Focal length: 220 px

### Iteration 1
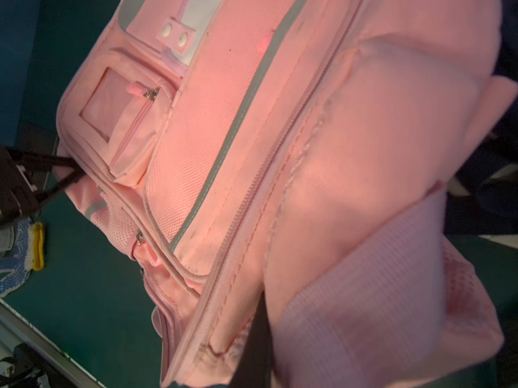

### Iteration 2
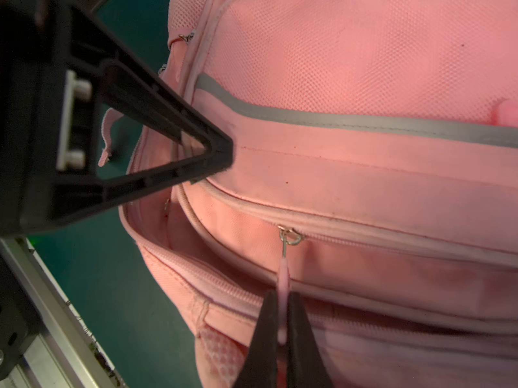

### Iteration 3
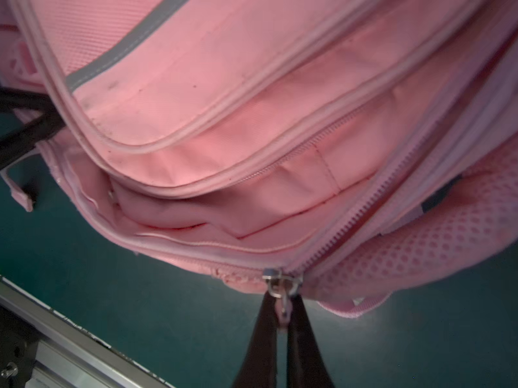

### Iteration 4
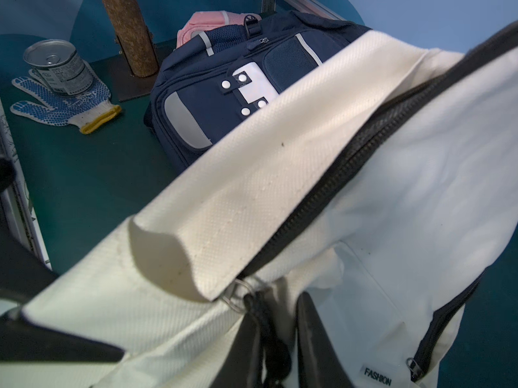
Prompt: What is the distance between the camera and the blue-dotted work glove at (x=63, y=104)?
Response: About 44.3 cm.

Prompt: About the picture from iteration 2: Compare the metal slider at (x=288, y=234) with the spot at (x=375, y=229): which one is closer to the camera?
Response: The spot at (x=375, y=229).

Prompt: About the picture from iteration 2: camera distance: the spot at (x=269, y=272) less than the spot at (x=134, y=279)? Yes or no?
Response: Yes.

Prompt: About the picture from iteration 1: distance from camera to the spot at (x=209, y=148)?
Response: About 14.3 cm.

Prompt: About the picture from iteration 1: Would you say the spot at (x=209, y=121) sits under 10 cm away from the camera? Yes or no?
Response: No.

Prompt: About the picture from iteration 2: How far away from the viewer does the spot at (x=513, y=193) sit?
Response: About 8.9 cm.

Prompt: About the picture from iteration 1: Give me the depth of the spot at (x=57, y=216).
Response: About 40.4 cm.

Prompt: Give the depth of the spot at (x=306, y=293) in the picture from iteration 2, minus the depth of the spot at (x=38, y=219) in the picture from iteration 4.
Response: -22.2 cm.

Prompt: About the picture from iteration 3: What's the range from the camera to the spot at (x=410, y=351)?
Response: About 14.4 cm.

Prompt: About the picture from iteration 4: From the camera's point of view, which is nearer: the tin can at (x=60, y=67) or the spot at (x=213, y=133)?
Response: The spot at (x=213, y=133).

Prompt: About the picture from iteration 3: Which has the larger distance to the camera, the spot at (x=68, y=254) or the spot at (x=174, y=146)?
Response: The spot at (x=68, y=254).

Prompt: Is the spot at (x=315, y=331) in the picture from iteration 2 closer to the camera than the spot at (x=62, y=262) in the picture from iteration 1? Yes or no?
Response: Yes.

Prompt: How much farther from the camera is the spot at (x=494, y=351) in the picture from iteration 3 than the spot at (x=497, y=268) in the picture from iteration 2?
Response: 3.7 cm.

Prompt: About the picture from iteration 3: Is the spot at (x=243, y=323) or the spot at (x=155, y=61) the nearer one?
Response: The spot at (x=155, y=61).

